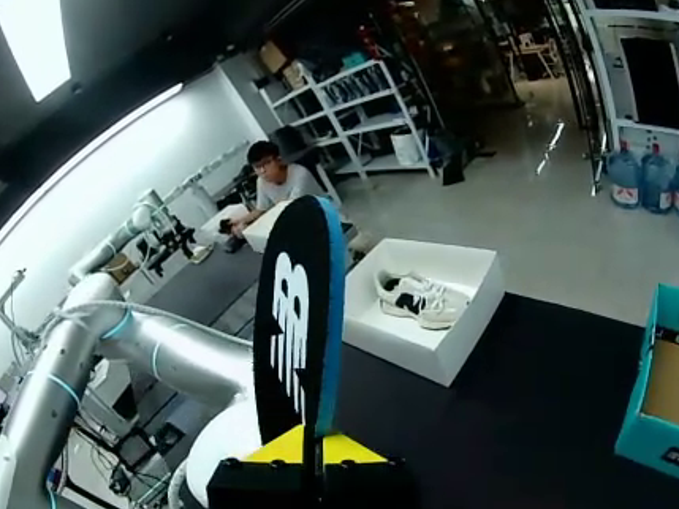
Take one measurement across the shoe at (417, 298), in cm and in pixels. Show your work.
Real span ~ 10.7 cm
Opposite edges: (411, 316), (426, 278)
Span in the image = sqrt((426 - 411)**2 + (316 - 278)**2) = 41 px
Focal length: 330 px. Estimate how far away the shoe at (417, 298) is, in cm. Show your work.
Depth = focal length * real span / span in the image = 330 * 10.7 / 41 = 86.1 cm
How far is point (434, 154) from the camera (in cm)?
313.9
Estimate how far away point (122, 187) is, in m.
3.731
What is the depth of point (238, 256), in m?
1.940
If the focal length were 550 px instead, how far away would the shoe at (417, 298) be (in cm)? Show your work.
Depth = focal length * real span / span in the image = 550 * 10.7 / 41 = 143.5 cm
